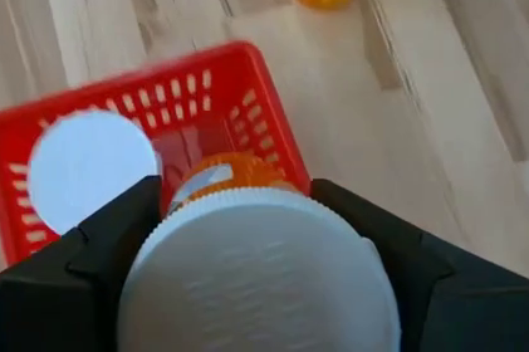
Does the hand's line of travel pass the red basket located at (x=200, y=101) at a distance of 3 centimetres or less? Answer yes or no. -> Yes.
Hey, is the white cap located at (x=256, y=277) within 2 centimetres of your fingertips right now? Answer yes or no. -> No.
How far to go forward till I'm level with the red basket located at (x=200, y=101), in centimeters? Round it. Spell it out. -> Nine centimetres.
